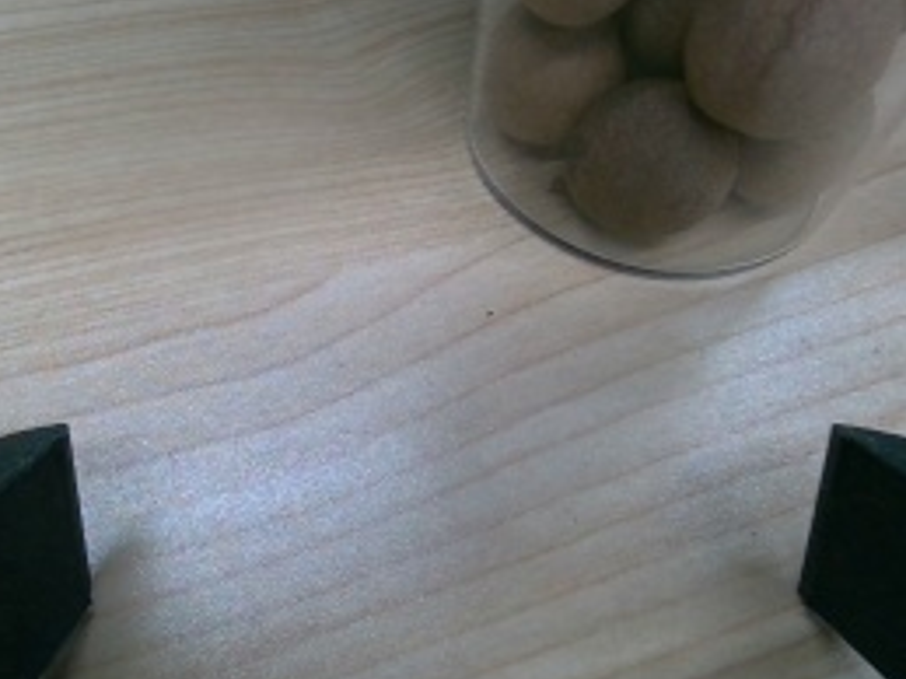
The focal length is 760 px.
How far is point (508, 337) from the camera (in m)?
0.12
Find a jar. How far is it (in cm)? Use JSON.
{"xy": [683, 113], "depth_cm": 9.4}
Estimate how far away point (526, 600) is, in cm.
9.7
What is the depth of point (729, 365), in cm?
11.3
